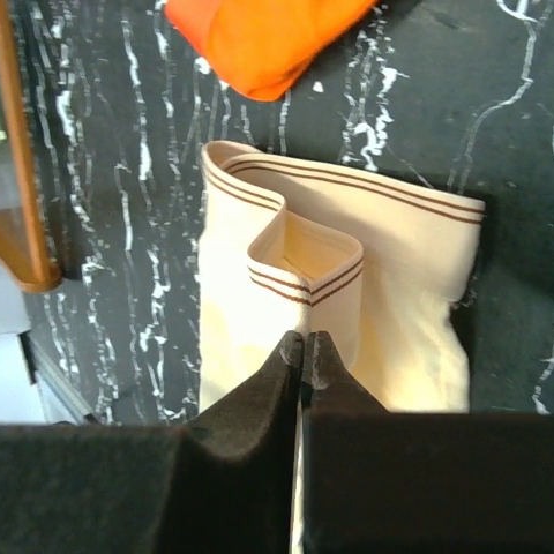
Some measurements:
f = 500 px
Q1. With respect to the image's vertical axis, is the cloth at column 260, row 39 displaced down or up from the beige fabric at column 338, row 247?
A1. up

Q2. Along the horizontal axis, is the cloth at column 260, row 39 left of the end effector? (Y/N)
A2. Y

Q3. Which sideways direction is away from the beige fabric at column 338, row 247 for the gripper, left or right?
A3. left

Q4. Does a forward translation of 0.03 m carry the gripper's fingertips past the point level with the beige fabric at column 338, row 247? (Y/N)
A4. N

